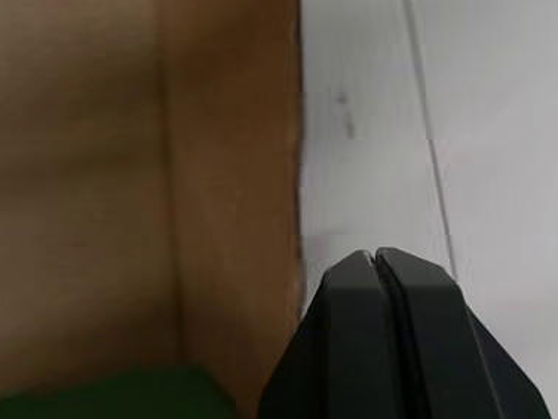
Q1. Which one is closer up, the spot at pixel 462,168 or the spot at pixel 12,296?
A1. the spot at pixel 12,296

Q2. Which one is closer up, the spot at pixel 3,291 or the spot at pixel 405,6?
A2. the spot at pixel 3,291

Q3. Which one is closer up, the spot at pixel 94,242 or the spot at pixel 460,49?
A3. the spot at pixel 94,242

Q4. I want to know how far the spot at pixel 137,223 is from the camera.
A4. 4.9 inches

Q5. distance from the spot at pixel 462,168 to the spot at pixel 460,49?
A5. 1.2 inches

Q6. Between the spot at pixel 405,6 and the spot at pixel 12,296, how far is it?
A6. 4.3 inches

